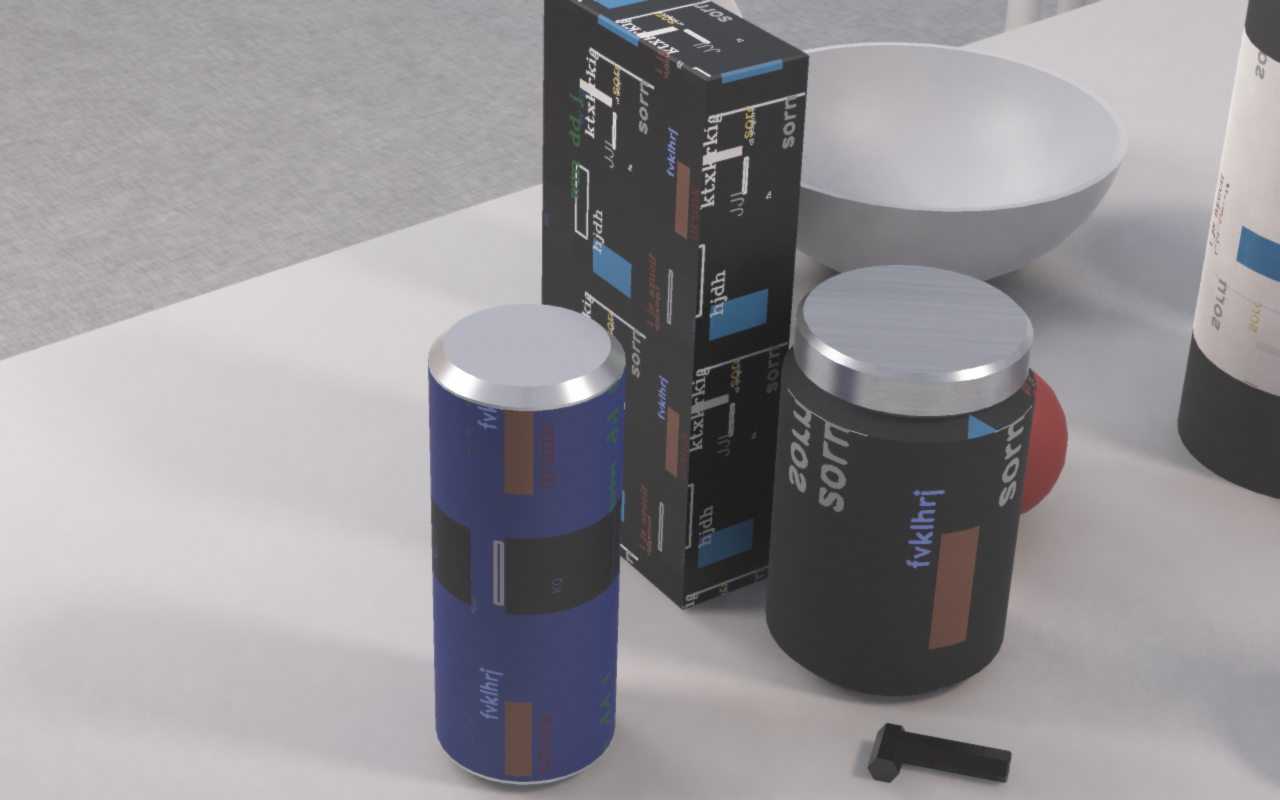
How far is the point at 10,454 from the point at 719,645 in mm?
266

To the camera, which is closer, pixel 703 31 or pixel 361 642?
pixel 703 31

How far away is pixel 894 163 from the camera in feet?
3.353

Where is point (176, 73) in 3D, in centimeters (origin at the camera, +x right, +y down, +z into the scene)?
(-54.6, -38.4, 277.1)

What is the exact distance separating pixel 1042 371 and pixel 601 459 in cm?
31.3

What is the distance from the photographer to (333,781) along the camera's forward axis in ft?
2.229

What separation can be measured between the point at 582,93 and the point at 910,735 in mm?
217

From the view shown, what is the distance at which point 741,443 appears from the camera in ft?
2.414

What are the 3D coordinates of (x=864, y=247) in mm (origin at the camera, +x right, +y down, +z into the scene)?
(86, -58, 903)

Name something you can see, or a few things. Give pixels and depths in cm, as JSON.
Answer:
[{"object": "hex key", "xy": [934, 756], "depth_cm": 68.7}, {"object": "bowl", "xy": [947, 158], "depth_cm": 102.0}]

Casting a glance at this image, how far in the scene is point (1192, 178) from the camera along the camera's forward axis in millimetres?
1047

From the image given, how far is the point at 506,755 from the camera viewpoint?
2.196ft

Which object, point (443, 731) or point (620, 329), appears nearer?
point (443, 731)

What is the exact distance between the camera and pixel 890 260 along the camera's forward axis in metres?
0.906

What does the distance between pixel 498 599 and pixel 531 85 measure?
2172 millimetres

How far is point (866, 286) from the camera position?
70.4cm

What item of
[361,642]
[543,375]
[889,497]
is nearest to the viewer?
[543,375]

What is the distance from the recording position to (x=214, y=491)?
80.8 cm
